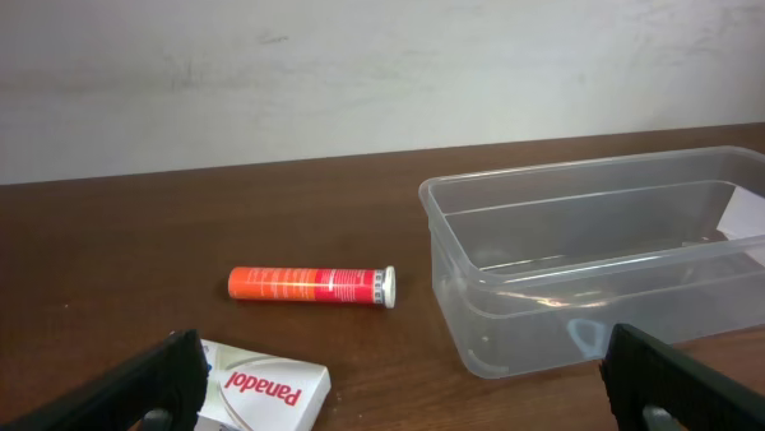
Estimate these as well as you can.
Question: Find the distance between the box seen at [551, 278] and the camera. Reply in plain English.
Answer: That's 244 millimeters.

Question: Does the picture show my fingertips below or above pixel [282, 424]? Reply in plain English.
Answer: The fingertips appear above pixel [282, 424] in the picture.

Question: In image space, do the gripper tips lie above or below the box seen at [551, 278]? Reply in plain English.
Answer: The gripper tips appear below the box seen at [551, 278] in the photo.

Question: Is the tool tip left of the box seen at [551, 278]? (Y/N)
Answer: Y

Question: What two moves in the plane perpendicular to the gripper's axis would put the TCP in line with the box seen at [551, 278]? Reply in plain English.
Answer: Move 84 millimeters to the right and 75 millimeters down.

